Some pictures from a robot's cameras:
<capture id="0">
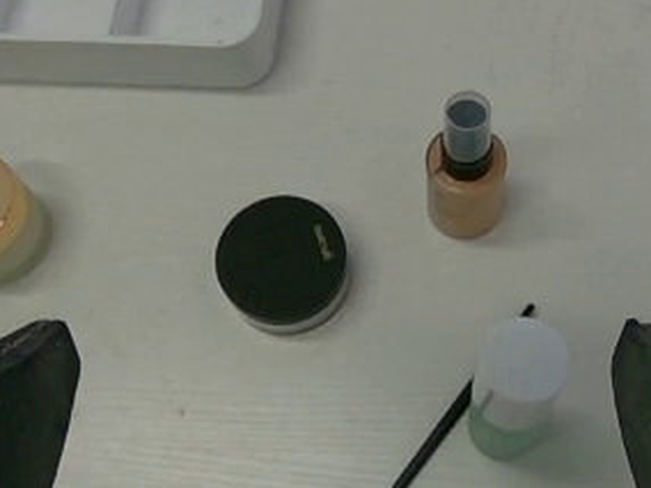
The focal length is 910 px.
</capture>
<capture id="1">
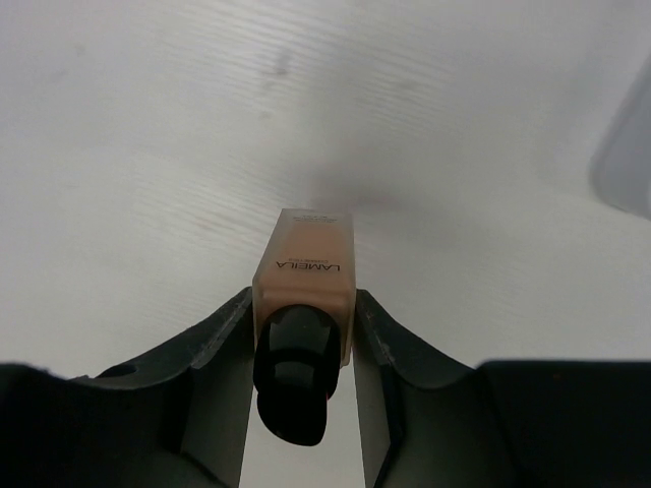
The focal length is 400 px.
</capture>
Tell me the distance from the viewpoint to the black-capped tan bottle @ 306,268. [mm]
Roughly 125mm.
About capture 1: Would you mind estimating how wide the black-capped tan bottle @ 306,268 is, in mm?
Roughly 29mm.
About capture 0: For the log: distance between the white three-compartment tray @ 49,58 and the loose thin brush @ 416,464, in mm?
Roughly 284mm.
